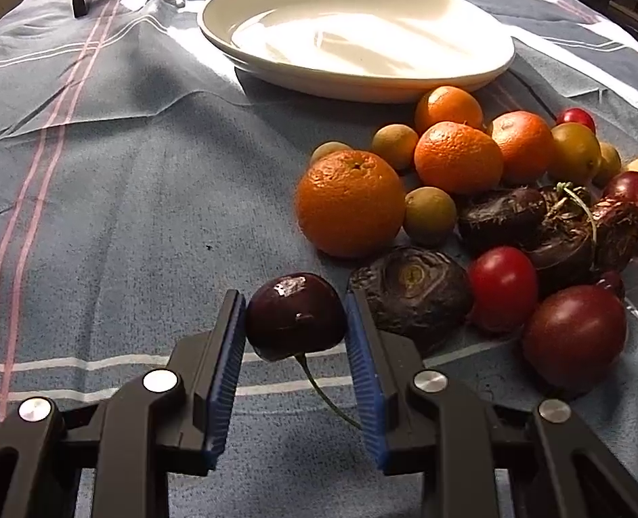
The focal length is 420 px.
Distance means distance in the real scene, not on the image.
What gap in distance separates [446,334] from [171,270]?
0.364 ft

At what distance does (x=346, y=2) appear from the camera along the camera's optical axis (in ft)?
1.17

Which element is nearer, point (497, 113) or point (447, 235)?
point (447, 235)

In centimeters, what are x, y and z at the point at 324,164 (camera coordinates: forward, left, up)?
(16.2, -0.2, 3.7)

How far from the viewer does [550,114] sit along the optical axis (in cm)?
26.8

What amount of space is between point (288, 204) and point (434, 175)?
2.75 inches

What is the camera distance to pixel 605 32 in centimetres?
42.6

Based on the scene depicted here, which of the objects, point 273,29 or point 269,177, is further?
point 273,29

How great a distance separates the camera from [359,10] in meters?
0.35

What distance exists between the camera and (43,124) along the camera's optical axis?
224mm

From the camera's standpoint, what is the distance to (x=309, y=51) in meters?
0.29

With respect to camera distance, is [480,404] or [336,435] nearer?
[480,404]

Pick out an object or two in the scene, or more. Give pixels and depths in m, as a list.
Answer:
- dark plum (294, 314): 0.111 m

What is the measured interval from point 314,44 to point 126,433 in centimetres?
31.2

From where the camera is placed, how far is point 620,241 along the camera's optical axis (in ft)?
0.51

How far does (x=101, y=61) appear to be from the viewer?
0.911 feet

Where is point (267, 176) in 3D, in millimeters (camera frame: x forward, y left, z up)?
(203, 25, 41)

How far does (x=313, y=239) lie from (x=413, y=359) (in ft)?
0.28
